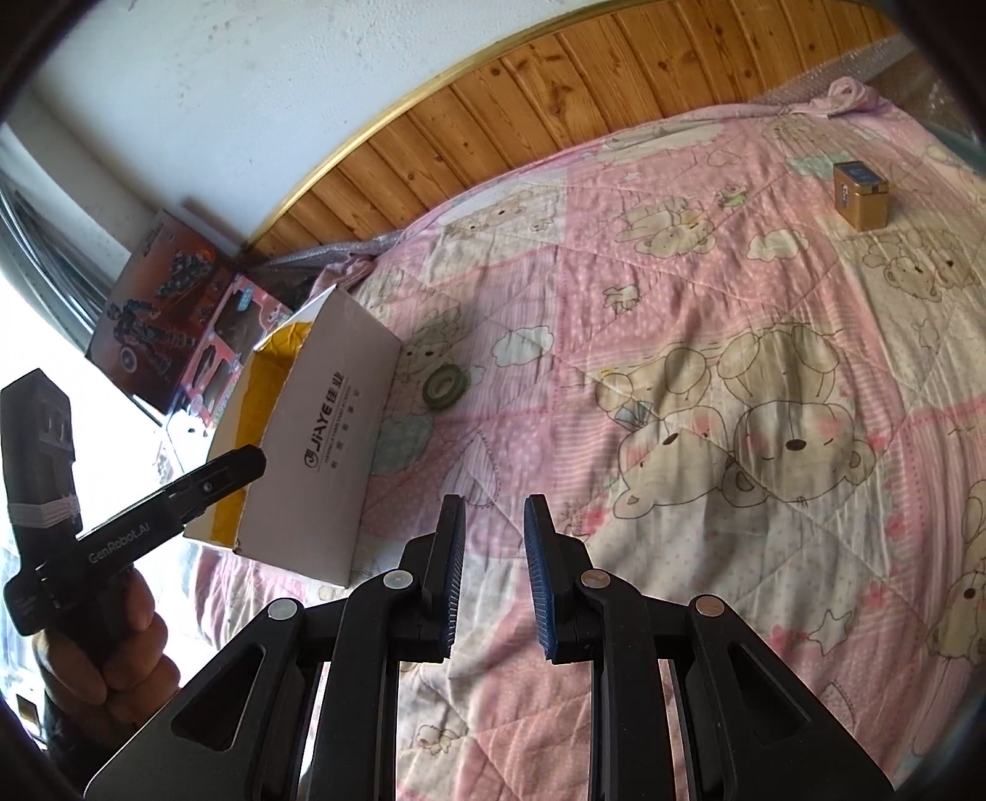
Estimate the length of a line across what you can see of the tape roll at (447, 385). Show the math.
Physical span ≈ 4.8 cm
Edge pixels: (428, 405), (459, 369)
Span in the image = √((459 - 428)² + (405 - 369)²) = 48 px
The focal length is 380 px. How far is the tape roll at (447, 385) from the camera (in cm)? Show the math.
Depth = focal length · physical span / span in the image = 380 · 4.8 / 48 = 38.0 cm
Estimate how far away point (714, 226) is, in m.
0.289
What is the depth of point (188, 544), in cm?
59.9
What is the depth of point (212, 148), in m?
0.512
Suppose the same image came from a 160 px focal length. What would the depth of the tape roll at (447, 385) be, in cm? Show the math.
Depth = focal length · physical span / span in the image = 160 · 4.8 / 48 = 16.0 cm
